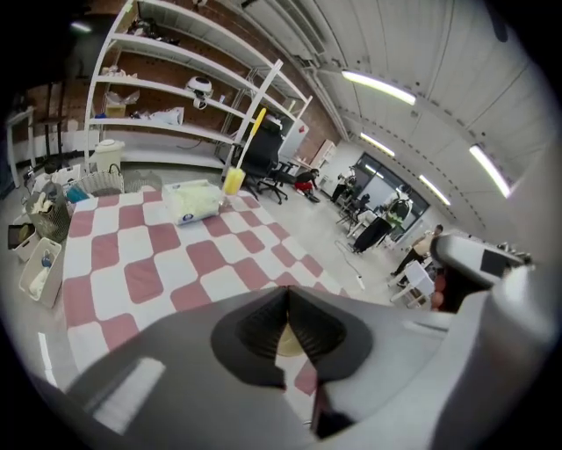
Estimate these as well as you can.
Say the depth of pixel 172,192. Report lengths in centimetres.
Somewhere near 25.4 cm.
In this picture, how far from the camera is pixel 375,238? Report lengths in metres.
Roughly 2.350 m from the viewpoint.
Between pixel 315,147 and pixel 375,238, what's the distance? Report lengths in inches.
Estimated: 141.0 in.
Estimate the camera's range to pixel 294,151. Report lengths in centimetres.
The camera is 282.1 cm from pixel 294,151.
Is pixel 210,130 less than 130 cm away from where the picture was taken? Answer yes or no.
No
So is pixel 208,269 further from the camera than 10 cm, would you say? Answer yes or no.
Yes
